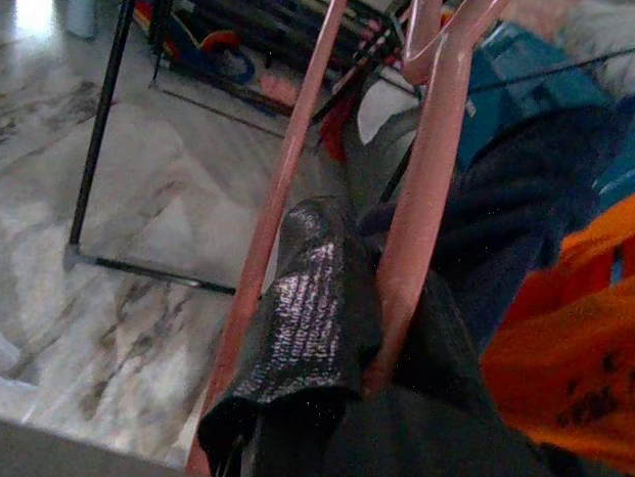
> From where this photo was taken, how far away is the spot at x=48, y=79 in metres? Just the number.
1.003
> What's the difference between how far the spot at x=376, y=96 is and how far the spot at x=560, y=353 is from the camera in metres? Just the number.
0.733
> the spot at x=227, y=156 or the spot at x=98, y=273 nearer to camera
spot at x=98, y=273
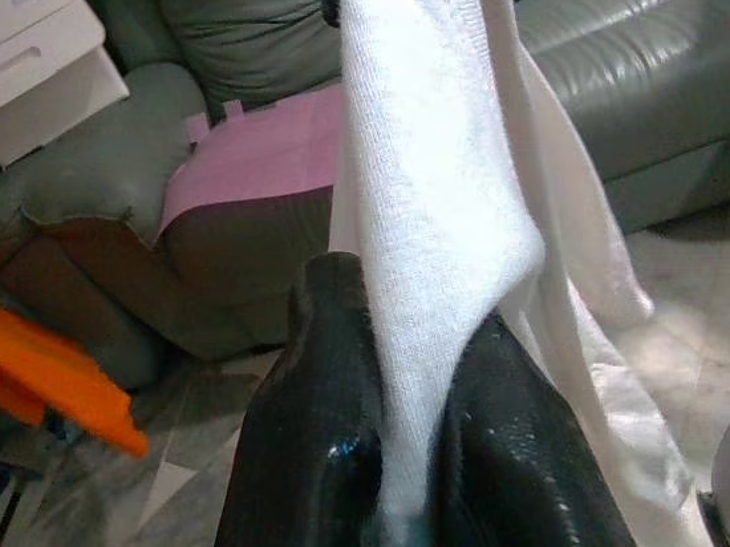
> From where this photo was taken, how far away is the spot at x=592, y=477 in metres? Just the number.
0.057
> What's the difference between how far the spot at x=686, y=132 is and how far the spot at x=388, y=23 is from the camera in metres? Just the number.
0.802
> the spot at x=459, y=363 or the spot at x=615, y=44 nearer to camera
spot at x=459, y=363
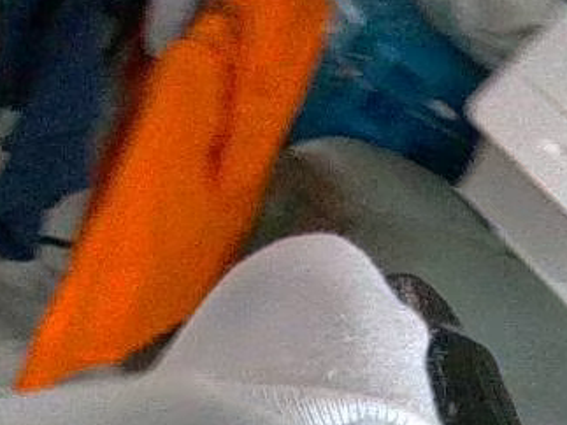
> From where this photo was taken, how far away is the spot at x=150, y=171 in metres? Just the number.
0.679
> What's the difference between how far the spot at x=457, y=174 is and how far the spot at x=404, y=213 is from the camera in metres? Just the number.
0.227
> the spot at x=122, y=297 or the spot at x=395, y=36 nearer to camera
spot at x=122, y=297
